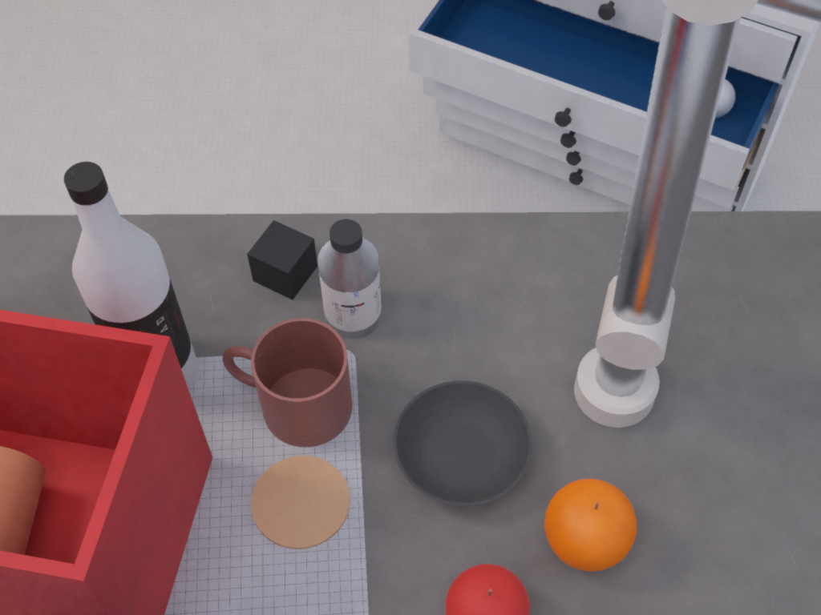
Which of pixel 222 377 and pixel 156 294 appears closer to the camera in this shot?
pixel 156 294

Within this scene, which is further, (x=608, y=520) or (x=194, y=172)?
(x=194, y=172)

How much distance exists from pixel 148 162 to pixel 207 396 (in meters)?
1.241

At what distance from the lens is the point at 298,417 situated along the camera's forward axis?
102.1 centimetres

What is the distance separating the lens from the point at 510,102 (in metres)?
1.868

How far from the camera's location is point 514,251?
1197 millimetres

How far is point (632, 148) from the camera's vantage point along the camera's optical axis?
181.6cm

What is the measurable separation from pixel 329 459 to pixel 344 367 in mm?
105

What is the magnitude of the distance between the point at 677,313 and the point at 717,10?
0.540 meters

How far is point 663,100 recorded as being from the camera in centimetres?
74.2

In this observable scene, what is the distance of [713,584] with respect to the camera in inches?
39.35

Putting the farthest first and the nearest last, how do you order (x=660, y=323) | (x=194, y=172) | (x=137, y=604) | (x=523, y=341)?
(x=194, y=172)
(x=523, y=341)
(x=660, y=323)
(x=137, y=604)

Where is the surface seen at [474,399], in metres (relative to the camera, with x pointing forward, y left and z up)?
(1.082, -0.061, -0.088)

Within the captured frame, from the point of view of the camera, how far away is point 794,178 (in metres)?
2.210

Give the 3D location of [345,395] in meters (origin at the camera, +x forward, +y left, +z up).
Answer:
(1.042, 0.060, -0.082)

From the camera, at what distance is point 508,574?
3.111ft

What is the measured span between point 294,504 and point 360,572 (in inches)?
3.46
